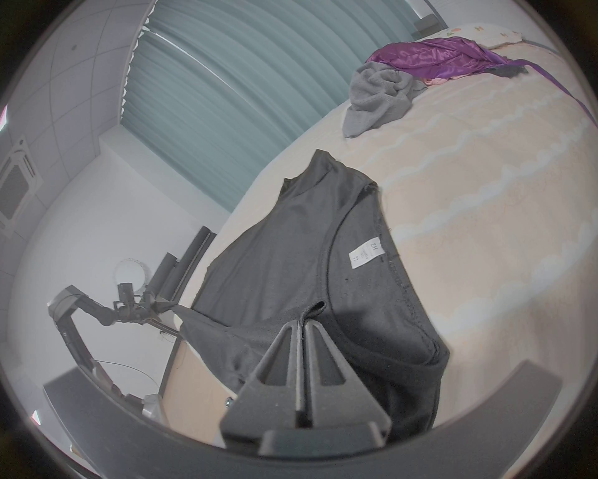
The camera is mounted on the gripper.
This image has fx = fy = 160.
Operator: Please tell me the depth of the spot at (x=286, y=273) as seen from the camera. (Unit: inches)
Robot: 8.0 inches
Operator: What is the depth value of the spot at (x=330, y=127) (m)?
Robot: 0.583 metres
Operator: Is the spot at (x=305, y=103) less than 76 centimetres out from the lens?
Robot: No
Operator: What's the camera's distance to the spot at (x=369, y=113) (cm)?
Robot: 25.7 centimetres
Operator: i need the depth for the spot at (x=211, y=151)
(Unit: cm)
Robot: 178.5 centimetres
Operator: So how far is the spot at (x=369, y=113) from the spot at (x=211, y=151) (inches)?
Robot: 86.3 inches
